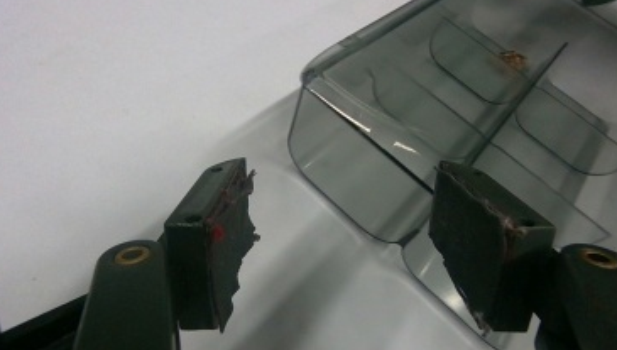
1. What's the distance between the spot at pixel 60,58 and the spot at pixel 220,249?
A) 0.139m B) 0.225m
A)
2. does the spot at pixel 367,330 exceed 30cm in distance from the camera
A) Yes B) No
B)
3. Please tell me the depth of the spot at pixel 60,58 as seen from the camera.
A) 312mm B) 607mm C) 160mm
C)
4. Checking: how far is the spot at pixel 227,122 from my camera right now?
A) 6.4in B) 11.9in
A)
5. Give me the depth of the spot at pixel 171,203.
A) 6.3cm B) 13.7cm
B)
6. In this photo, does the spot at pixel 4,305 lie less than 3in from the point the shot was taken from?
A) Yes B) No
B)
